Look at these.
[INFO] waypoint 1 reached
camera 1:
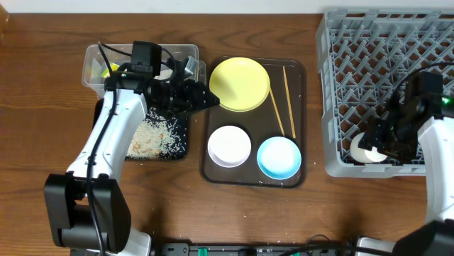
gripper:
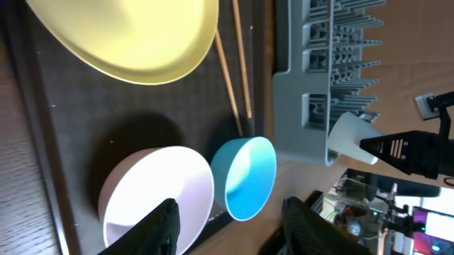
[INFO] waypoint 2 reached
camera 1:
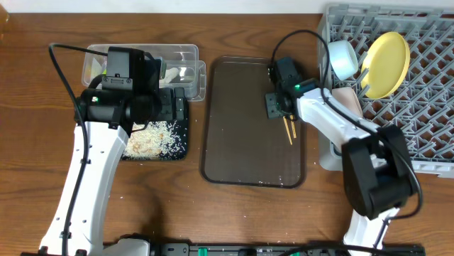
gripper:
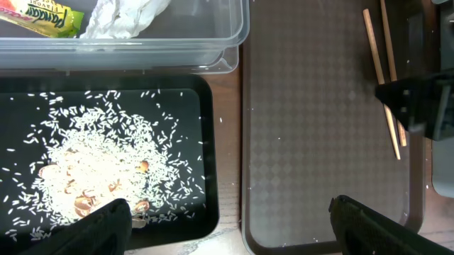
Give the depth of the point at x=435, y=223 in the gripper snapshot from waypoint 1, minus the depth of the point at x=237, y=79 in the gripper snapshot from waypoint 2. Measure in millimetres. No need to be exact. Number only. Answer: 1824
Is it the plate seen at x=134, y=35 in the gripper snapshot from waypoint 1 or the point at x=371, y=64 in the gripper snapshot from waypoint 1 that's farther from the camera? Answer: point at x=371, y=64 in the gripper snapshot from waypoint 1
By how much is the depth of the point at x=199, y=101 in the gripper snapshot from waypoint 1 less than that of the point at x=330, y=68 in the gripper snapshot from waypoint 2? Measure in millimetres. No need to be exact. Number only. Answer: 46
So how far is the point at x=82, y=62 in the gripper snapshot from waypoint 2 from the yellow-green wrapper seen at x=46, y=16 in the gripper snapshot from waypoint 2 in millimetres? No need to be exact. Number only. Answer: 69
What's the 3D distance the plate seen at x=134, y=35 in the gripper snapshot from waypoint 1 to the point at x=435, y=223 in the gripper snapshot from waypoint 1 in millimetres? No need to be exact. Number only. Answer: 2956
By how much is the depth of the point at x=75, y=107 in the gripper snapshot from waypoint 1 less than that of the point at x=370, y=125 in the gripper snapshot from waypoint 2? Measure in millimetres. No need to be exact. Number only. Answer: 162
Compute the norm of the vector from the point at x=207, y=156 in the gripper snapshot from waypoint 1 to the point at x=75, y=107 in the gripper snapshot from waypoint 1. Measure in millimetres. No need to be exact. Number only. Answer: 169
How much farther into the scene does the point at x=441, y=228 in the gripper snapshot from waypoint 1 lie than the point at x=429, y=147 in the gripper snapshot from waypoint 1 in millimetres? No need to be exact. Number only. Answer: 1794
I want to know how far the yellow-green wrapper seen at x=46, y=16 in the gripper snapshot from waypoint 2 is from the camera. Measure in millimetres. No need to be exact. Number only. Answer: 244
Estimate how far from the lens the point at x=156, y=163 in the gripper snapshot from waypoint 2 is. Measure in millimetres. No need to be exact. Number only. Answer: 284
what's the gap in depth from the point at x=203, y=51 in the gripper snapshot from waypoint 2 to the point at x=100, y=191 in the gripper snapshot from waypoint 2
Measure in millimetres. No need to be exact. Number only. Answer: 52
